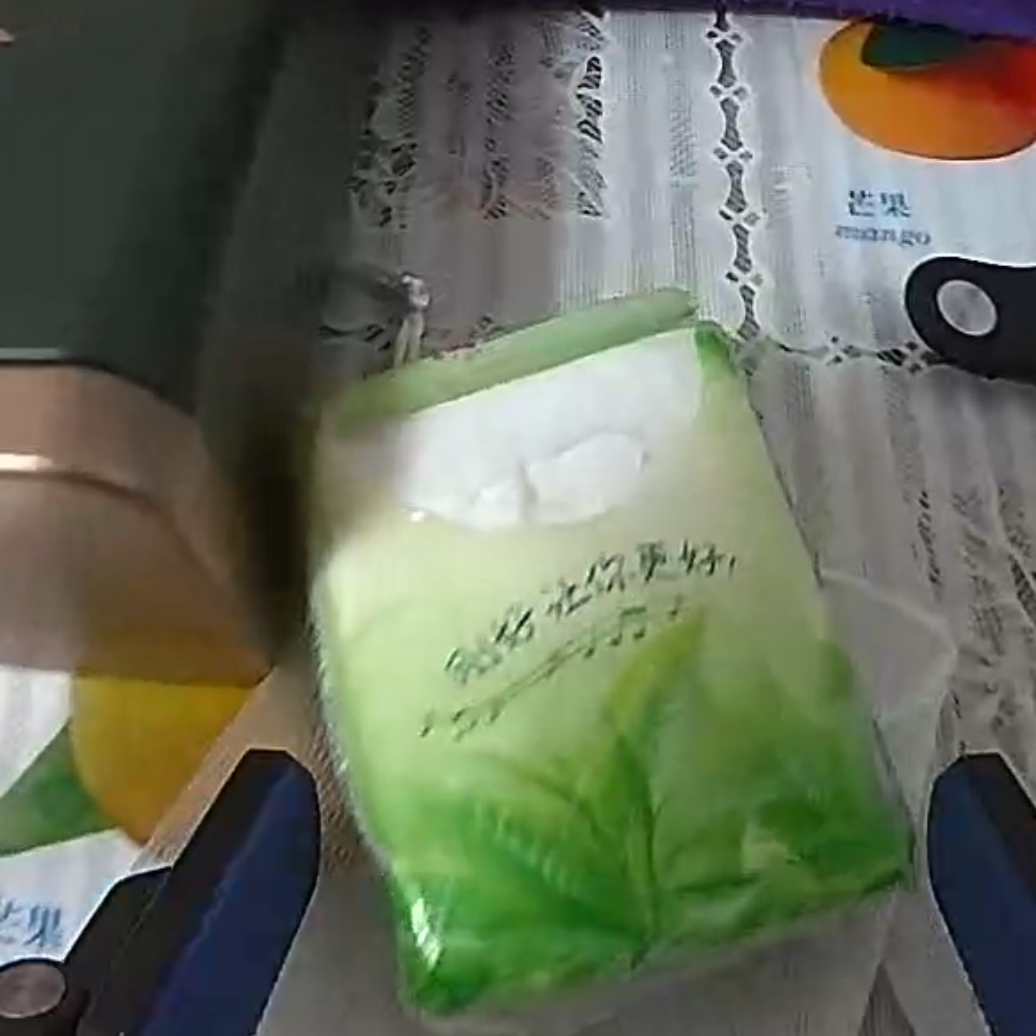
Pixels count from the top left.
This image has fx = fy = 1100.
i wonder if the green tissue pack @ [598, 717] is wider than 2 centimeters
Yes

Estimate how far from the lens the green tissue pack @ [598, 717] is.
Approx. 10.9 centimeters

